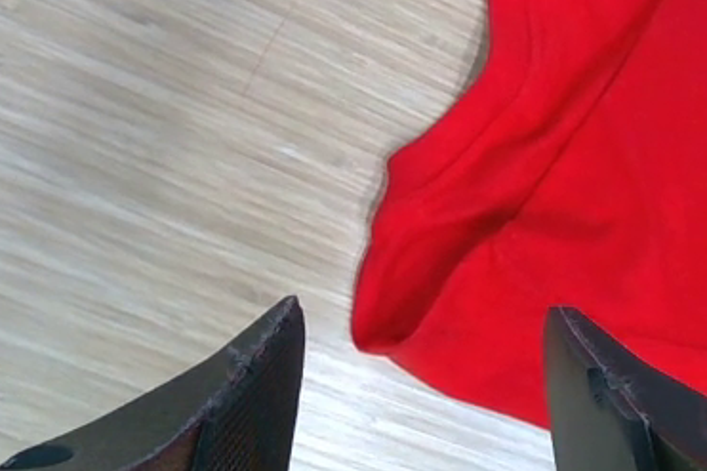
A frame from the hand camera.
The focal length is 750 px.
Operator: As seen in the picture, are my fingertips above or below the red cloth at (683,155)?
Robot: In the picture, the fingertips are below the red cloth at (683,155).
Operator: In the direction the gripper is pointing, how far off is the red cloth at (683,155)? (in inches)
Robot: 7.0 in ahead.
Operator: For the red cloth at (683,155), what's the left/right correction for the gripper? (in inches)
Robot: 4.8 in right.
